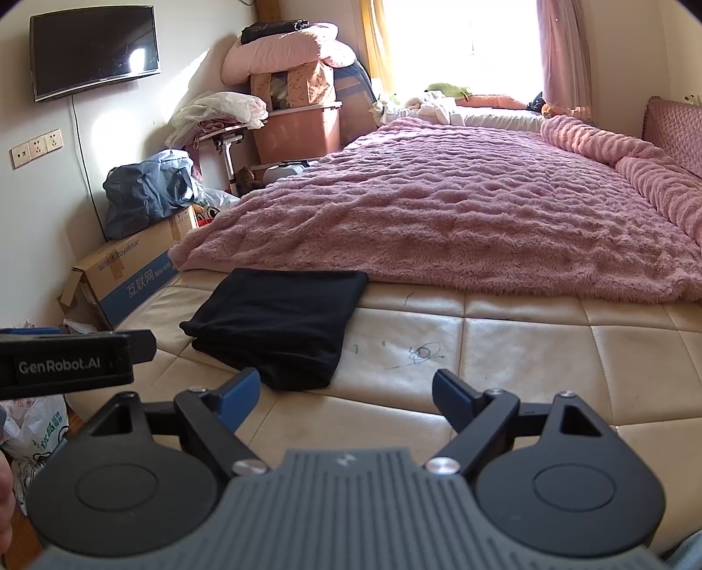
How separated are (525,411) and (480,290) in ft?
1.44

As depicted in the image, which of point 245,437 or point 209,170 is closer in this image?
point 245,437

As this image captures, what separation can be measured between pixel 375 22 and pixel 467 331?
2.51m

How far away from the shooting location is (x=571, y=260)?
48.1 centimetres

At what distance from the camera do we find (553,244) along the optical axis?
50.2 centimetres

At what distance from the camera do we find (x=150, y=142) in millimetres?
1363

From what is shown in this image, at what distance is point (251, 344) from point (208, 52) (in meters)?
2.12

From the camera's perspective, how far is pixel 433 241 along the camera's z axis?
0.56 m

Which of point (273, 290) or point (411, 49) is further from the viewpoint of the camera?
point (411, 49)

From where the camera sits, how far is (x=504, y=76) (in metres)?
2.01

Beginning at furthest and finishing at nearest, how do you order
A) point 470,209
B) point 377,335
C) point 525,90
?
point 525,90, point 470,209, point 377,335

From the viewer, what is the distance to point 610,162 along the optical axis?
1075 millimetres

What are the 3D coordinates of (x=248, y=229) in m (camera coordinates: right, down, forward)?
(-0.215, -0.141, 0.688)

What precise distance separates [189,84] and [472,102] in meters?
2.08

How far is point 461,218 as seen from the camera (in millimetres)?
589

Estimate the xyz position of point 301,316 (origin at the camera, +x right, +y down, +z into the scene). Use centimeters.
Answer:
(-6.1, 3.1, 44.7)

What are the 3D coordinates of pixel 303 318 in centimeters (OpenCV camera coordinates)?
(-5.7, 3.2, 44.2)

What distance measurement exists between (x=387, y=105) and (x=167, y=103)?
1504mm

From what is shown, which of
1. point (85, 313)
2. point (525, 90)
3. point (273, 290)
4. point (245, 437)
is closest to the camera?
point (245, 437)

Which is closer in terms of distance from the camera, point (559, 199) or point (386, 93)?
point (559, 199)

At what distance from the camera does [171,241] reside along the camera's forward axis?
1.36 meters

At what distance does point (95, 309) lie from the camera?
41.86 inches

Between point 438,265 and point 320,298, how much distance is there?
205 millimetres
